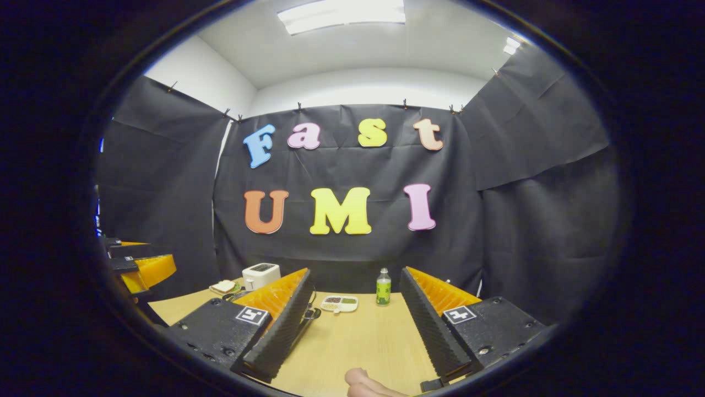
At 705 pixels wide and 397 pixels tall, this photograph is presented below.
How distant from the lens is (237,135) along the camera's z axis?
106.6cm

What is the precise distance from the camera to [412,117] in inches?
45.34

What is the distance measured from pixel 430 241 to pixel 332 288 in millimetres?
664

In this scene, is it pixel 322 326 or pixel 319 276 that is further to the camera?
pixel 319 276

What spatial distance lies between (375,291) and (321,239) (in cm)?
48.2

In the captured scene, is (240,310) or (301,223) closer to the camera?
(240,310)

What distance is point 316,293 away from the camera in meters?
0.803

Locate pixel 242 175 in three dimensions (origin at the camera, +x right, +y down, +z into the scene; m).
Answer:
(-0.763, -0.215, 1.028)

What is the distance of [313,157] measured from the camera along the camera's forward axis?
1.132 meters

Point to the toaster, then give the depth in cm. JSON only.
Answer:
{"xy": [261, 274], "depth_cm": 64.2}

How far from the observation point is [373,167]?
1079 mm

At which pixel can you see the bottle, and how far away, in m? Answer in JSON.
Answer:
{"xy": [383, 288], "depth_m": 0.655}

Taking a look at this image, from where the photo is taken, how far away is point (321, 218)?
104.4 centimetres

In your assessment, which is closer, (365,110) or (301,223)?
(301,223)

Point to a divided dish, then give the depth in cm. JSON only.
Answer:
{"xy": [340, 303], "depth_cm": 67.4}

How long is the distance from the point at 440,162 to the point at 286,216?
105.8 cm

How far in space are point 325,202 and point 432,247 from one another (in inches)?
28.38

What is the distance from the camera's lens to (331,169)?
3.619 feet

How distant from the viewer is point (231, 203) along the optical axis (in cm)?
96.7

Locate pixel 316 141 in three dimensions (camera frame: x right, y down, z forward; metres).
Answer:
(-0.257, -0.486, 1.152)
